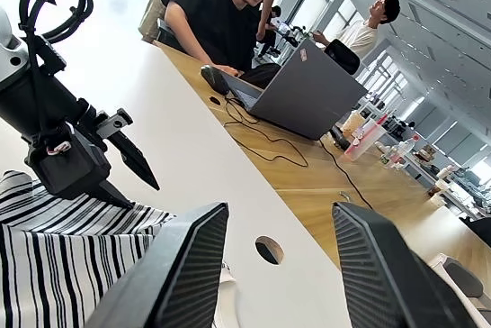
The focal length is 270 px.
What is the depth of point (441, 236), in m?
1.02
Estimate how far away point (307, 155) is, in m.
0.78
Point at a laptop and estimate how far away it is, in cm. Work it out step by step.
Position in the image: (313, 91)
Endpoints: (263, 119), (322, 51)
Apparent span = sqrt((322 - 263)**2 + (119 - 51)**2) = 90 px
Physical span ~ 22.6 cm
Depth = focal length * physical span / apparent span = 270 * 22.6 / 90 = 67.8 cm
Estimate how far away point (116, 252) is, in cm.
24.1
